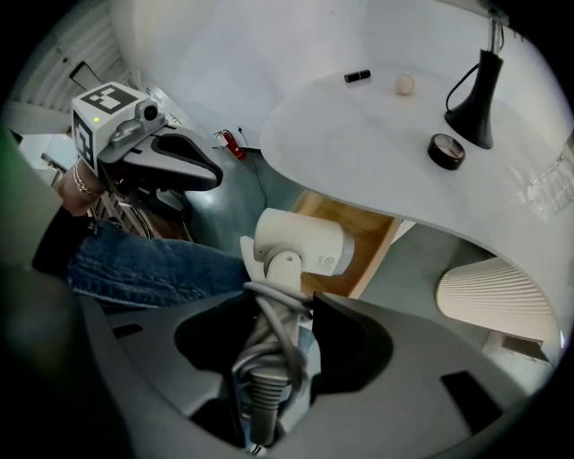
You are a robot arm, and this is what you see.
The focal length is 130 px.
[request] Give the 3D distance separating point x=288, y=131 and point x=216, y=244.
[reply] ~153.7 centimetres.
[request] How far is point x=309, y=121 from where the picture was taken?
[reply] ~24.8 centimetres.
[request] Relative to the camera, is point x=223, y=241 farther off than the open wooden drawer? Reply YES or NO. Write missing for anything that's not in the picture.
[reply] YES.
